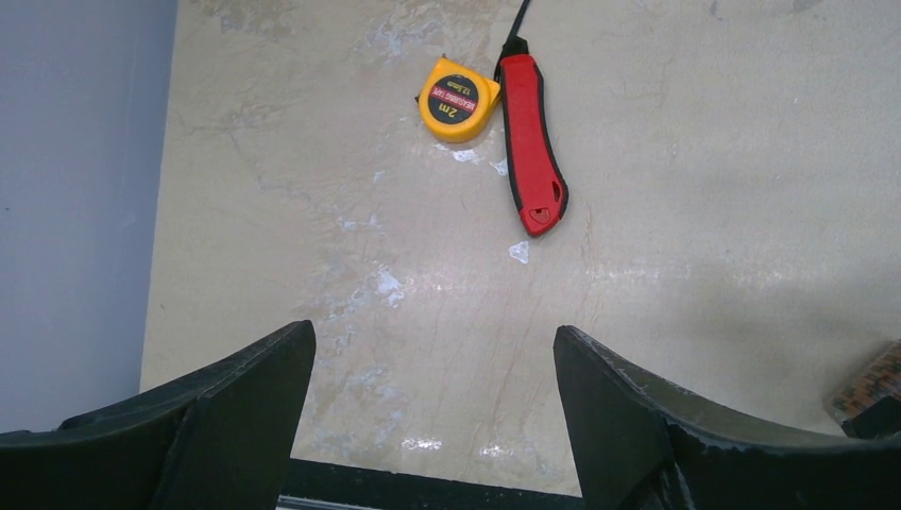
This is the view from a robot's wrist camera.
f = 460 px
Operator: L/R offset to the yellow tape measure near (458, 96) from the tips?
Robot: Right by 0.9 cm
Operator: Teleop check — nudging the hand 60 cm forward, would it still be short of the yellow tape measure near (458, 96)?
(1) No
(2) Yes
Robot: (1) No
